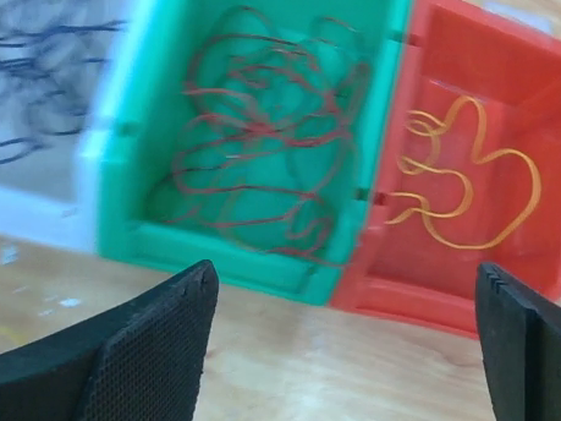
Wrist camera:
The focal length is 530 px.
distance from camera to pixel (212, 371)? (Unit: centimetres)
31.2
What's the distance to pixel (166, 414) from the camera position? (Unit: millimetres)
116
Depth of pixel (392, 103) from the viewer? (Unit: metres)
0.266
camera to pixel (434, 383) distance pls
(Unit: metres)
0.324
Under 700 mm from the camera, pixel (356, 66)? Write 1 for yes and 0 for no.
1
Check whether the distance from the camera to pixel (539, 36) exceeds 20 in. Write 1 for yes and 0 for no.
0
